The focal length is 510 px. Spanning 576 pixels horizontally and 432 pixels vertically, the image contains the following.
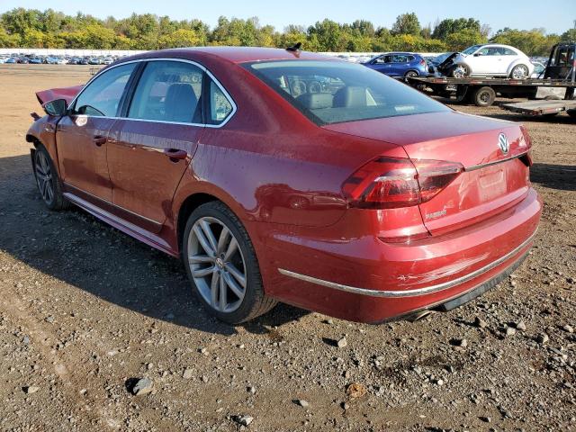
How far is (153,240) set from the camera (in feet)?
12.3

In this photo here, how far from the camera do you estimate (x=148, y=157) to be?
3.56 meters

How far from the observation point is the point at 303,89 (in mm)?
3037

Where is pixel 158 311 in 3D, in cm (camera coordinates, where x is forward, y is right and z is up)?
(342, -87, -65)

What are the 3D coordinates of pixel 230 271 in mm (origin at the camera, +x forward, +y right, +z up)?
(3109, -351, -340)

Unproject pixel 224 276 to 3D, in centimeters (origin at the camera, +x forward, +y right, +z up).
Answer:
(317, -40, -38)

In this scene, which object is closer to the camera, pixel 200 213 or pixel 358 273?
pixel 358 273

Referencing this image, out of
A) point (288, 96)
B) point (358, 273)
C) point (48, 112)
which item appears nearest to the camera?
point (358, 273)

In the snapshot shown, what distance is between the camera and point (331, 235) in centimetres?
245

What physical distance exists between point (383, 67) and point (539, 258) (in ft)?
74.5

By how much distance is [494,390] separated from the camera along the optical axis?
2.61 metres

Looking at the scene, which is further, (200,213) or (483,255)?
(200,213)

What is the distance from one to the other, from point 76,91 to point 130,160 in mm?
6022

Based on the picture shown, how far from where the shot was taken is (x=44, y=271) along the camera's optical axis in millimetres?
4055

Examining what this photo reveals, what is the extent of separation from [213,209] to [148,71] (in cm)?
148

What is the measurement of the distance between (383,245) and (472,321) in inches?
51.7

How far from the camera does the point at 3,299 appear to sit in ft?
11.8

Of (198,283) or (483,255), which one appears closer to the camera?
(483,255)

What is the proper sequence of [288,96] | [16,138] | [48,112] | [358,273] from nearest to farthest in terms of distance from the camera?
[358,273] < [288,96] < [48,112] < [16,138]

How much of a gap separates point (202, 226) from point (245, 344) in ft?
2.55

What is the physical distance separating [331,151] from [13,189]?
18.0 feet

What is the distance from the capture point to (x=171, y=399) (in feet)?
8.41

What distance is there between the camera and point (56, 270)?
4.06 m
